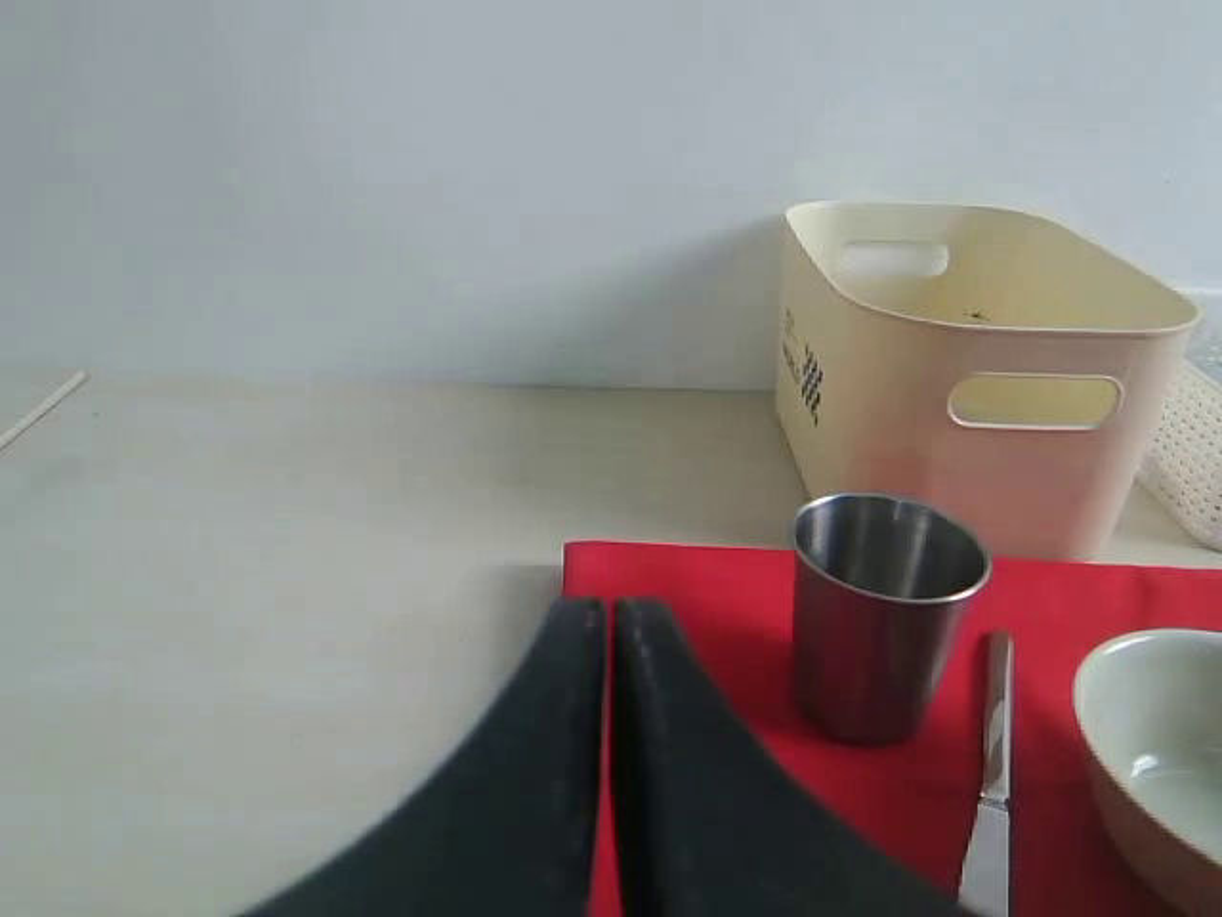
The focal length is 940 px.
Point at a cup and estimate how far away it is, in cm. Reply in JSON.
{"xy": [888, 577], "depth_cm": 42.3}
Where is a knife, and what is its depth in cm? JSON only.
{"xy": [986, 864], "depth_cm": 32.9}
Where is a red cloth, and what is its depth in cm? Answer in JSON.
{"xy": [905, 793], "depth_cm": 36.2}
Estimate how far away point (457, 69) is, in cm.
61.2
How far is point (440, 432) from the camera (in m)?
0.641
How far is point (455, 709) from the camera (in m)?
0.407
